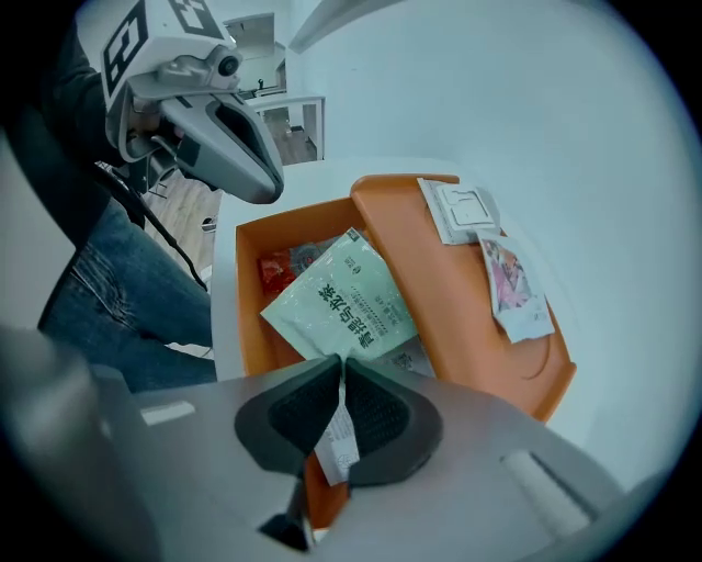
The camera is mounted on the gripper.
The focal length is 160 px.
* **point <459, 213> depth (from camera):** 5 inches
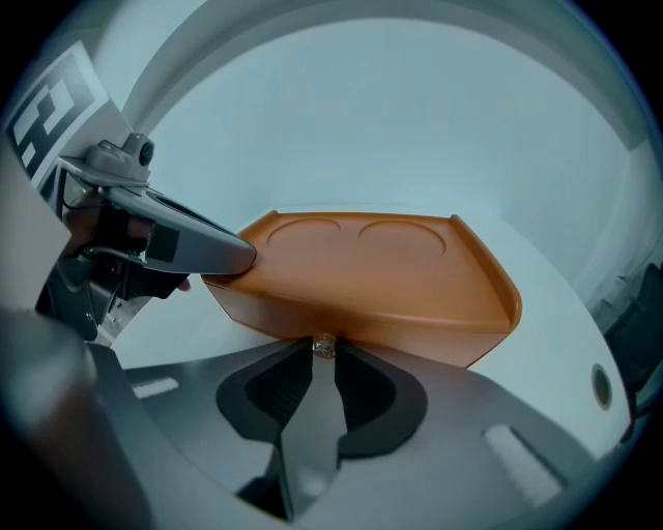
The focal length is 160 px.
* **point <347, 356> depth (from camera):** 3 inches
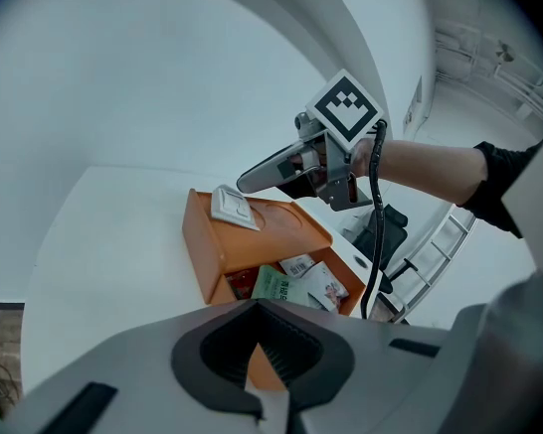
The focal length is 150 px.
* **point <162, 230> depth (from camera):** 8 inches
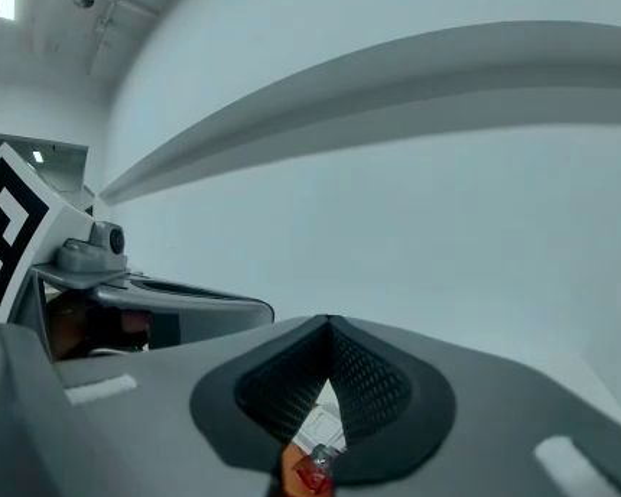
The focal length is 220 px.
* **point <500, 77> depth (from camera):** 12 inches
